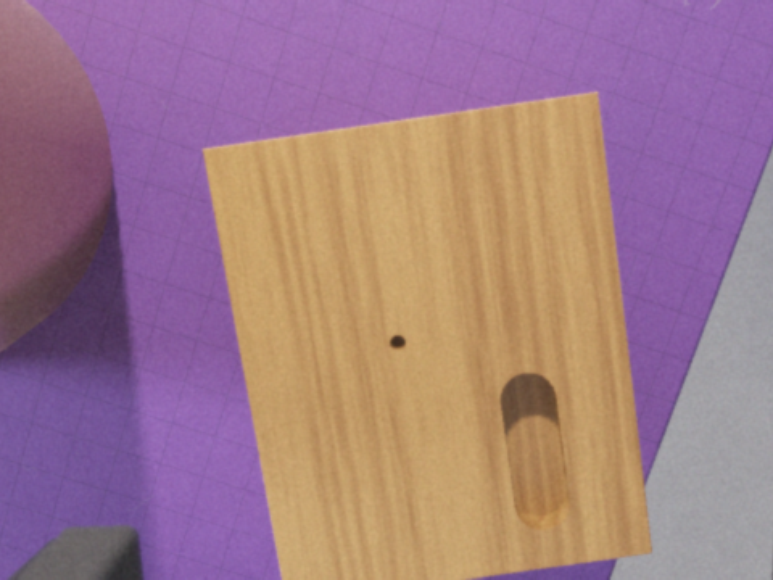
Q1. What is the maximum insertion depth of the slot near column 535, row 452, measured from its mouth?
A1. Approx. 1.0 cm

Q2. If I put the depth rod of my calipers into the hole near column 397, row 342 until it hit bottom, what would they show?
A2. Approx. 0.6 cm

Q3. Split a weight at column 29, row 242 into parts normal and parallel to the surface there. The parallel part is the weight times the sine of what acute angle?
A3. Approx. 81°

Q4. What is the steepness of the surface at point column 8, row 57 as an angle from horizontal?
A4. Approx. 81°

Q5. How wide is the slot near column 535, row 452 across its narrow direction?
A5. Approx. 1.7 cm

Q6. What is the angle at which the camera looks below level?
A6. Approx. 81°

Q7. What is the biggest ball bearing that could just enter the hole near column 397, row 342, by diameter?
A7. Approx. 0.5 cm

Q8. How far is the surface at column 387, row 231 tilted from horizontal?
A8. Approx. 0°

